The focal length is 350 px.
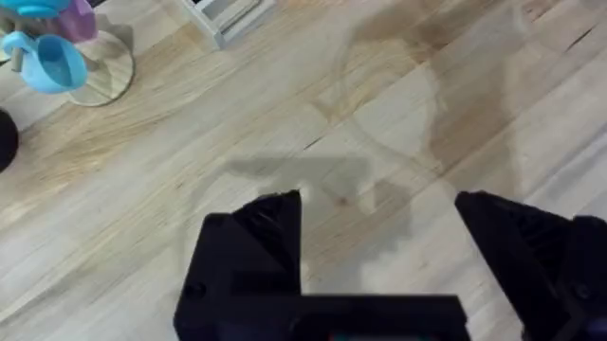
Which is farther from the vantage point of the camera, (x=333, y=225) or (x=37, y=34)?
(x=333, y=225)

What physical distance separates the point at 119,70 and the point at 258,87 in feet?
0.58

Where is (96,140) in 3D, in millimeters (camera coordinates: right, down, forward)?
(-259, -42, 436)

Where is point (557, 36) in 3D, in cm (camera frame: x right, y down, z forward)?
(35.8, -19.2, 48.2)

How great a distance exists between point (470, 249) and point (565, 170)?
0.557 ft

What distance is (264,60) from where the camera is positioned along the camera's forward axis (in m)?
0.46

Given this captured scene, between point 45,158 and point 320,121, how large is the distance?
0.35 m

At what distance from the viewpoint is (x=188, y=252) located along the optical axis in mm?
427

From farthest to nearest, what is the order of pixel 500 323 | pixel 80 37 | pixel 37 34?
pixel 500 323 > pixel 80 37 > pixel 37 34

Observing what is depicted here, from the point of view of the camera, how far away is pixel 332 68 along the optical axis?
0.46m

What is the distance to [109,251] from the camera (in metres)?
0.42

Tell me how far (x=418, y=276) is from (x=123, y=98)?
0.44 metres

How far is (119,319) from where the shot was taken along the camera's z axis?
41.4 centimetres

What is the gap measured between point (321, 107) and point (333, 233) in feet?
0.54

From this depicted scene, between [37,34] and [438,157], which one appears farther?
[438,157]

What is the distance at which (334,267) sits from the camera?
43.3 cm

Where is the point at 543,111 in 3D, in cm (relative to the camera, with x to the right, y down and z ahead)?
(33.0, -8.5, 46.8)

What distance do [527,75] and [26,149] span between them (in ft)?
2.18

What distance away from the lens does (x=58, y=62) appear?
35.1cm

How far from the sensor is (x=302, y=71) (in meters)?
0.46

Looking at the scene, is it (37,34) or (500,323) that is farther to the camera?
(500,323)

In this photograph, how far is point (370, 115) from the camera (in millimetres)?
456

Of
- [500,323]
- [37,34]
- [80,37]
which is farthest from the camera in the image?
[500,323]
